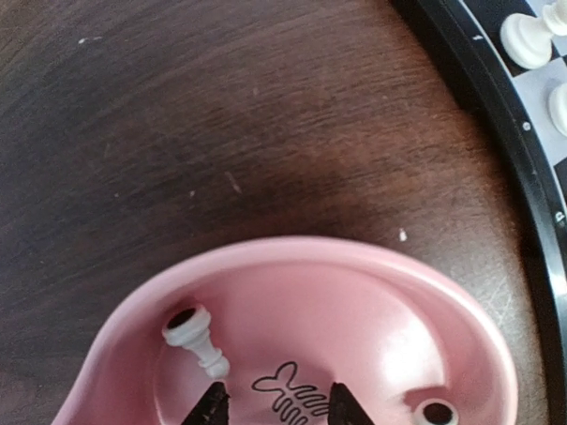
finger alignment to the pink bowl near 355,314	2.2 cm to the right, then 2.9 cm up.
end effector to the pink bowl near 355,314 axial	0.8 cm.
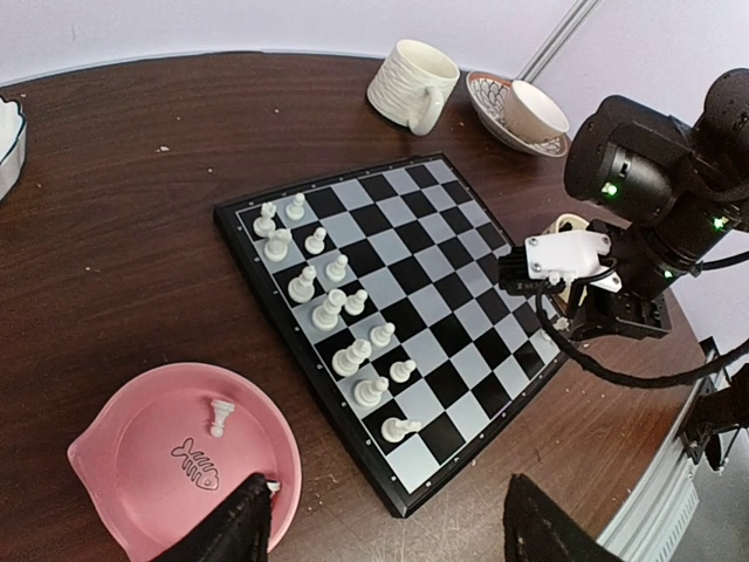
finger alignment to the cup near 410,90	2.5 cm to the right, then 13.0 cm up.
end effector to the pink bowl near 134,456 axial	7.3 cm.
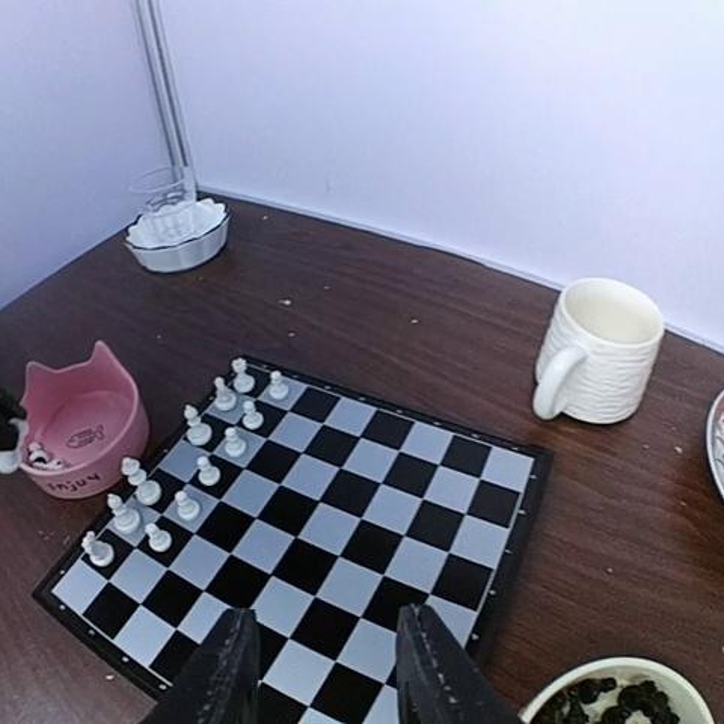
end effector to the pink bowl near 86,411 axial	32.1 cm.
